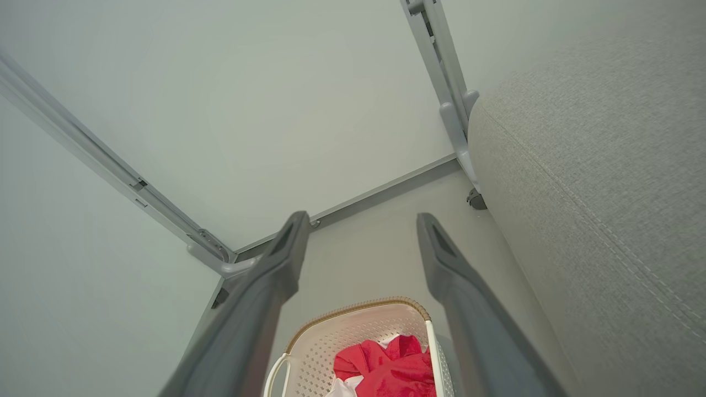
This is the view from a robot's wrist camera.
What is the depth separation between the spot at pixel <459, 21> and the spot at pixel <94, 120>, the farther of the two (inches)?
About 6.5 inches

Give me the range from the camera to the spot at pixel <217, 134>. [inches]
About 31.7 inches

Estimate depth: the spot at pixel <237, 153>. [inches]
About 33.1 inches

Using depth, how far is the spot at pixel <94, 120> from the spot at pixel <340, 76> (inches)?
About 29.6 inches

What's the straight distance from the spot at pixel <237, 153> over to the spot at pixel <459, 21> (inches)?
About 27.5 inches

